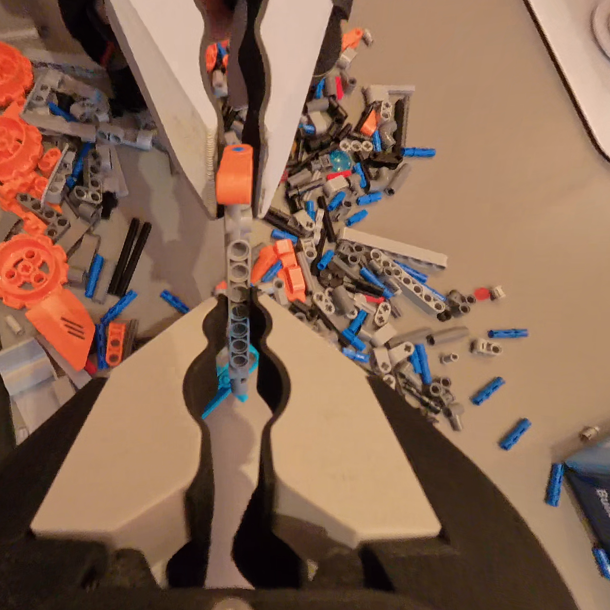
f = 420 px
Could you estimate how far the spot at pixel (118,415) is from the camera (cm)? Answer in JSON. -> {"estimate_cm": 7.7}
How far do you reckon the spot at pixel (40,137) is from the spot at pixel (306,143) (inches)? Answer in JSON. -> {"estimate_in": 6.2}
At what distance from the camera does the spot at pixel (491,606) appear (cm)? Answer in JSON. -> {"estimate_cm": 5.7}
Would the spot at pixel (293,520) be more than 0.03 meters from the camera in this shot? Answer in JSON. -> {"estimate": true}
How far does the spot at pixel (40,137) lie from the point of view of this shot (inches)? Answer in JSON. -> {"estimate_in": 8.4}
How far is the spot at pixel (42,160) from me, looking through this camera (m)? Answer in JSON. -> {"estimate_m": 0.216}
